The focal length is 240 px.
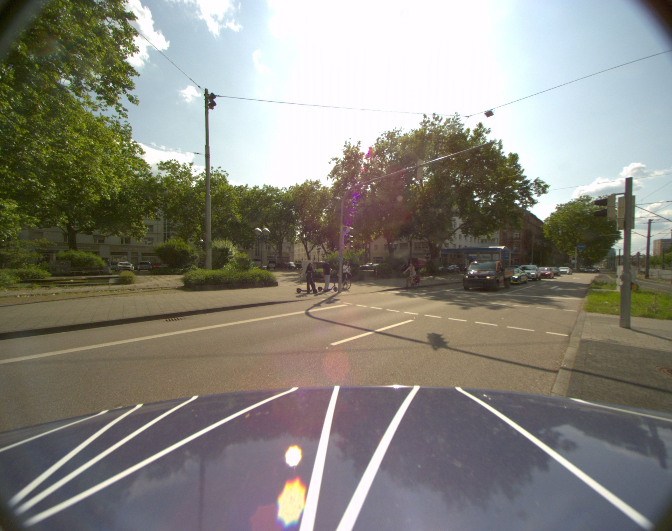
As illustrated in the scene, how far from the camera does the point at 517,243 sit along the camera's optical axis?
2667 inches

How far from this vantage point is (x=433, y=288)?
18.0 m

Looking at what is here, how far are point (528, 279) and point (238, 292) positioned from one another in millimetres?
23792

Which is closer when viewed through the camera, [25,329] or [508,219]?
[25,329]

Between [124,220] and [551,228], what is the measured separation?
98.3 m

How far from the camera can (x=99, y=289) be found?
12707mm

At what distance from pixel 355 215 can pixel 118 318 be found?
110ft

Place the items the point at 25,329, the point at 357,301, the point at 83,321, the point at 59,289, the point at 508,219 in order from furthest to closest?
the point at 508,219, the point at 59,289, the point at 357,301, the point at 83,321, the point at 25,329

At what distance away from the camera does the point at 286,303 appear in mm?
9833

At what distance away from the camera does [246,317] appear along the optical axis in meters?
7.79

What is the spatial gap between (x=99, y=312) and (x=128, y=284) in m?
8.20

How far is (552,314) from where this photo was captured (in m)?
7.89

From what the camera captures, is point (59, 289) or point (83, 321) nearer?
point (83, 321)

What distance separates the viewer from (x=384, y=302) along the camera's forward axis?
34.3 feet

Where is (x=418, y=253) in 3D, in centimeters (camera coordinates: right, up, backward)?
(1897, 340, -5540)

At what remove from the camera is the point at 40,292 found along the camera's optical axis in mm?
11272

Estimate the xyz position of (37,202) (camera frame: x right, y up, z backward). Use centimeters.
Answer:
(-1434, 312, -1128)

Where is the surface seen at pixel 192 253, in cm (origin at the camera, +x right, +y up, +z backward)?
(-1658, 164, -2708)

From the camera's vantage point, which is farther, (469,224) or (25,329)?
(469,224)

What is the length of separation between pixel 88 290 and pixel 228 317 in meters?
10.6

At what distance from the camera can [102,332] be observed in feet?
20.0

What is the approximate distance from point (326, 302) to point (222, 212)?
3942cm

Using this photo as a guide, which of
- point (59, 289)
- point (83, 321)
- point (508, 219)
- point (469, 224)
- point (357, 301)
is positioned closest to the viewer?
point (83, 321)
